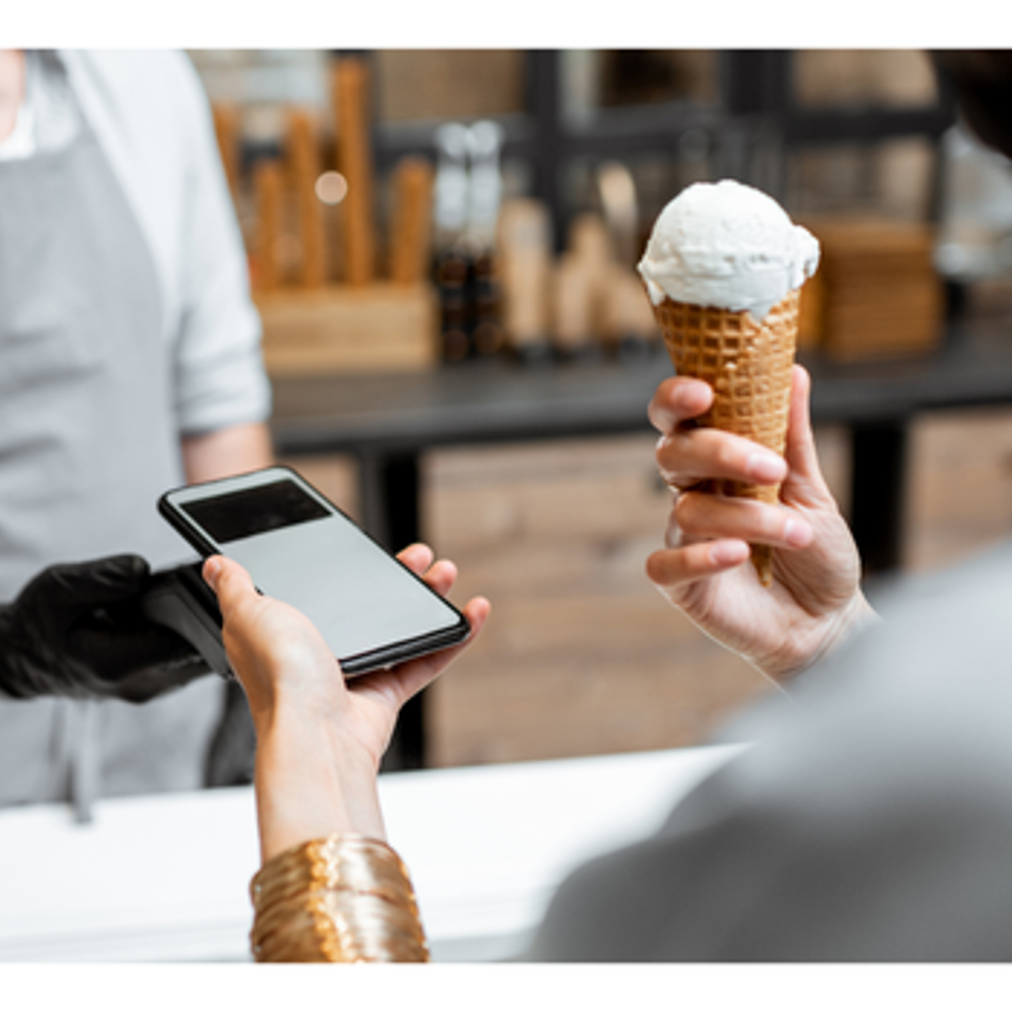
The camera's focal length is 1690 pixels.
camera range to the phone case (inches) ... 34.4
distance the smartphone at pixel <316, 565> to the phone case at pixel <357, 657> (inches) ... 3.0
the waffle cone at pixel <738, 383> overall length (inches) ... 5.6
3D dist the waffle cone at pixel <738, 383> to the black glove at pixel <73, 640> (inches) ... 17.4
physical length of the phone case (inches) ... 6.5
